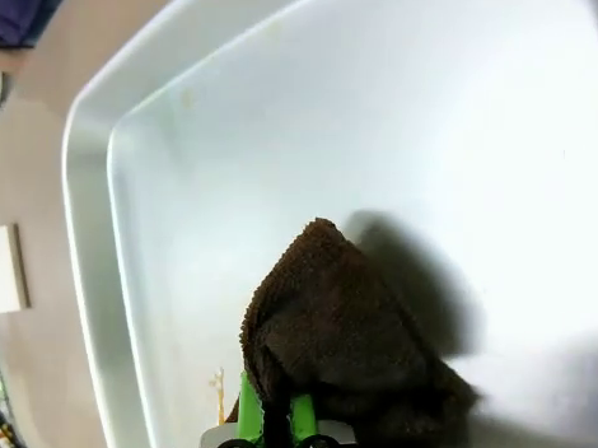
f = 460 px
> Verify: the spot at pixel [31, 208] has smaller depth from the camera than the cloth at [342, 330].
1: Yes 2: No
2: No
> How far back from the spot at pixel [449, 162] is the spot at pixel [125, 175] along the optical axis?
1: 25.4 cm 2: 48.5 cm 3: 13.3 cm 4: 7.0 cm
3: 13.3 cm
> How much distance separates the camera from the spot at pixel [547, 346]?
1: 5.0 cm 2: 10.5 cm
2: 10.5 cm
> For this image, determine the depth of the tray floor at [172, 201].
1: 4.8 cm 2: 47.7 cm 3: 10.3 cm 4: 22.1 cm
4: 22.1 cm
